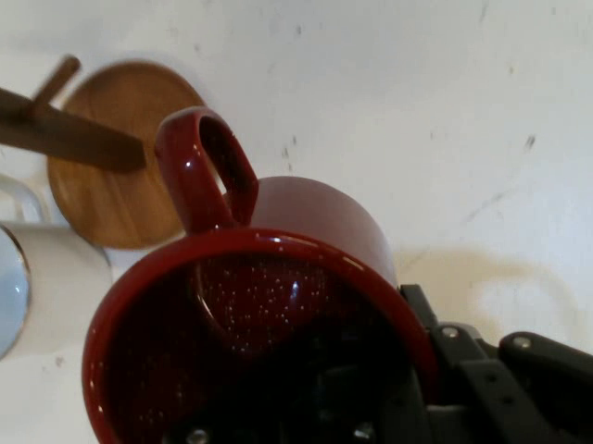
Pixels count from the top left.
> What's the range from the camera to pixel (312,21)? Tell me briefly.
Depth: 42.2 cm.
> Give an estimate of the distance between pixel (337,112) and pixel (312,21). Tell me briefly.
7.2 cm
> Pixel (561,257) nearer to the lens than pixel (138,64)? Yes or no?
Yes.
